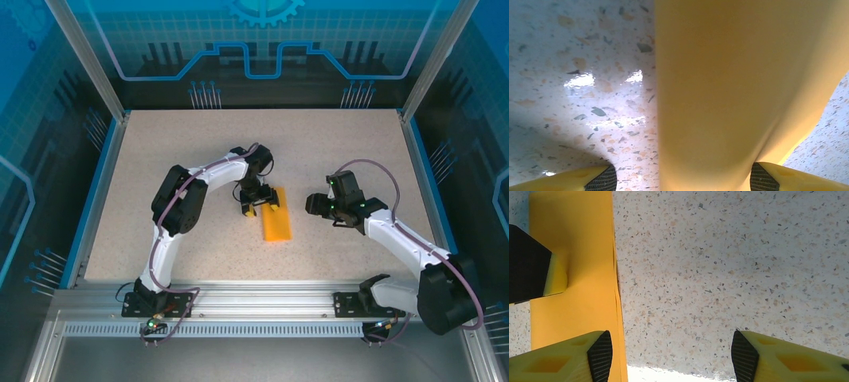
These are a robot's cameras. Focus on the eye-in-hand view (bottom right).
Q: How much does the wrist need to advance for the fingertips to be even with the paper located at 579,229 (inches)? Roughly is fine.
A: Around 6 in
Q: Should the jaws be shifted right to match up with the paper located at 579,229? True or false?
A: False
